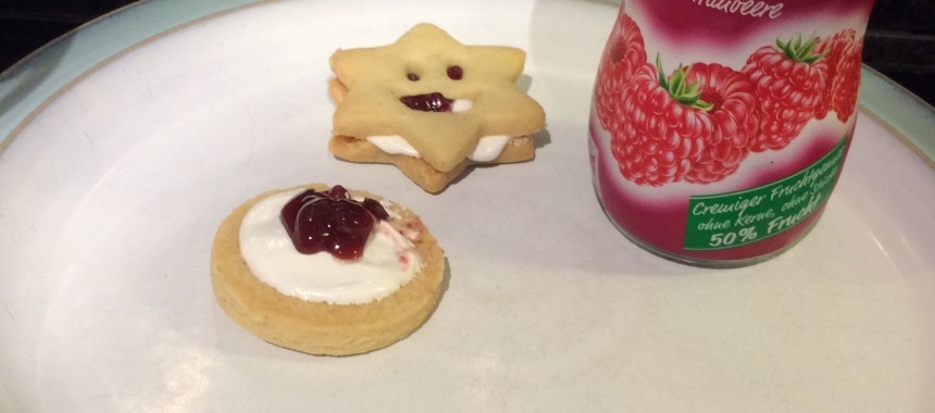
Before the grasp: does the baked biscuit @ (x=315, y=314) fit within a 4 centimeters grip aperture? Answer yes or no.
no
how wide the round pastry tart is? Use centimetres.
About 5.6 centimeters.
width of the star-shaped cookie @ (x=431, y=107)? Use centimetres.
I'd say 5.9 centimeters.
